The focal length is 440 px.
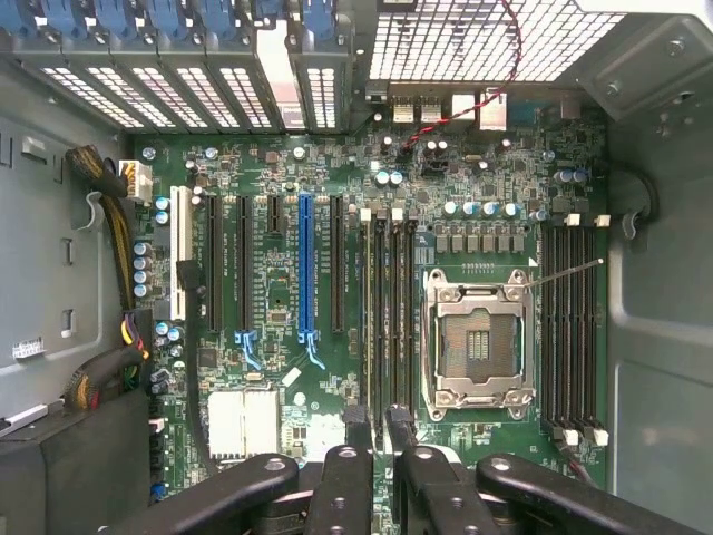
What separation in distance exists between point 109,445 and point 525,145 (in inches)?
12.25

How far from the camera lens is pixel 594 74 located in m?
0.237

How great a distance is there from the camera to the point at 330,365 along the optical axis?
0.296 metres

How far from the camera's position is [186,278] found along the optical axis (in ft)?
0.892

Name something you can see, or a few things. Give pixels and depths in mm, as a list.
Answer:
- empty CPU socket (477,346): 297 mm

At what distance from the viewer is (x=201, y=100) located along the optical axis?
0.780 ft

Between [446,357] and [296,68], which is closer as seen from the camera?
[296,68]

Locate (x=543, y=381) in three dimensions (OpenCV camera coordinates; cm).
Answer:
(12.9, 7.4, 29.9)

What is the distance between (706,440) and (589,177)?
173 mm

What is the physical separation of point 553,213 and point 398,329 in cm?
13.2

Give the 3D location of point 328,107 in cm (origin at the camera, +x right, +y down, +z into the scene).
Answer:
(-1.5, -9.4, 24.9)

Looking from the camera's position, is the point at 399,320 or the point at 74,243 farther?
the point at 399,320

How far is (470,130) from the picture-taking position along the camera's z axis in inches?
11.26

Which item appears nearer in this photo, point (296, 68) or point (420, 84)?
point (296, 68)

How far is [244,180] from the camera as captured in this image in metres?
0.295

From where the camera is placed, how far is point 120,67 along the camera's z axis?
0.197 meters

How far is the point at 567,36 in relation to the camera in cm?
21.0
